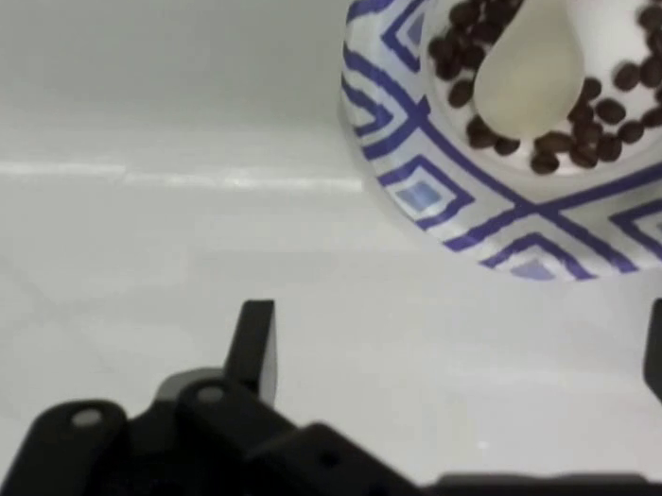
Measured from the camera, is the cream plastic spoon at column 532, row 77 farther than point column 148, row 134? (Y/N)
N
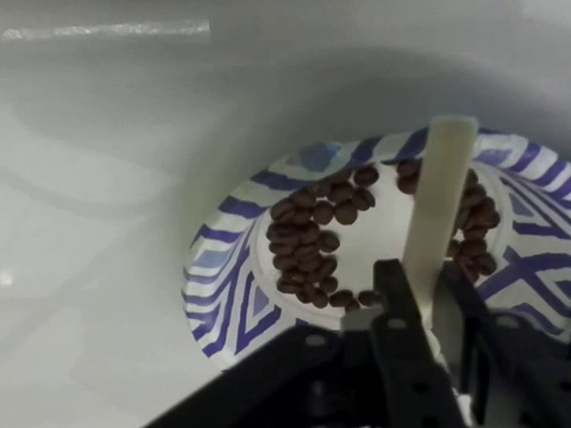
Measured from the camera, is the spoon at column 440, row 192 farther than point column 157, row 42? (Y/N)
N
